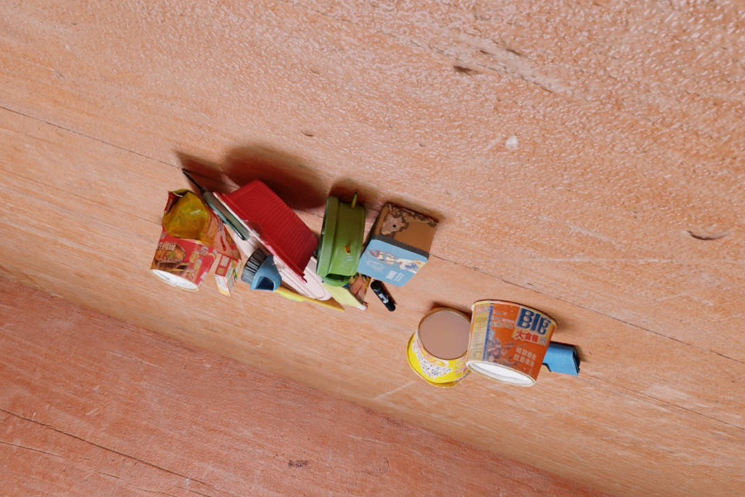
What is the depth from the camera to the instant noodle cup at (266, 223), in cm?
94.2
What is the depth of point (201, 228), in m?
1.014
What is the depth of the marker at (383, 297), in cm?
126.2
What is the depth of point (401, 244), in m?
0.915
